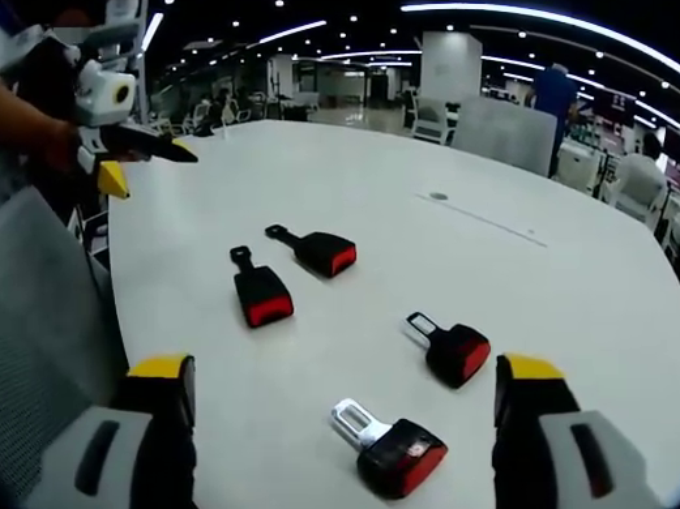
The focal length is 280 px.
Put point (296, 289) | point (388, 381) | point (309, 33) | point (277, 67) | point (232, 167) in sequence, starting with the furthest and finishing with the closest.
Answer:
1. point (277, 67)
2. point (309, 33)
3. point (232, 167)
4. point (296, 289)
5. point (388, 381)

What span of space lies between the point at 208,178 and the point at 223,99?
5.552 meters

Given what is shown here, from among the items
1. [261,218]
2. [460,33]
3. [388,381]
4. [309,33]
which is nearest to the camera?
[388,381]

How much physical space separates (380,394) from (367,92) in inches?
259.21

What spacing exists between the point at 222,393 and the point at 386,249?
28.1 centimetres

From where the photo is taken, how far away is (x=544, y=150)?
81.7 centimetres

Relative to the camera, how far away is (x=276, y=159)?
791mm

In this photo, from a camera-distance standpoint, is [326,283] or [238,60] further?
[238,60]

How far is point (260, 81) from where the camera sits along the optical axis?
212.40 inches

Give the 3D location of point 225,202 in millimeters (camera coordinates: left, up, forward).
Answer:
(233, 103, 519)

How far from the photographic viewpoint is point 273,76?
5.315 m

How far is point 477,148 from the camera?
1.019 metres

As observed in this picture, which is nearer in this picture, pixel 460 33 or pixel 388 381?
pixel 388 381

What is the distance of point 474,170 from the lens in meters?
0.795

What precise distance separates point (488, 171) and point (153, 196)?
1.001 metres

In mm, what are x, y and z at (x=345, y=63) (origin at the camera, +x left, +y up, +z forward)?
(-147, 4461, 5337)

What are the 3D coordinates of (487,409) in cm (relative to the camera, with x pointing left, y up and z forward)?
(-12.6, -13.4, 18.5)

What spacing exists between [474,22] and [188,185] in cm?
583.6

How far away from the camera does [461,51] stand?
3881 millimetres

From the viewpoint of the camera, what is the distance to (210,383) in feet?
0.668

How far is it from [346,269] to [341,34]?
6674mm

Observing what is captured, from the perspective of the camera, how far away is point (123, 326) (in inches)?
9.29

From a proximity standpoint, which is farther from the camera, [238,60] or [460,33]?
[238,60]
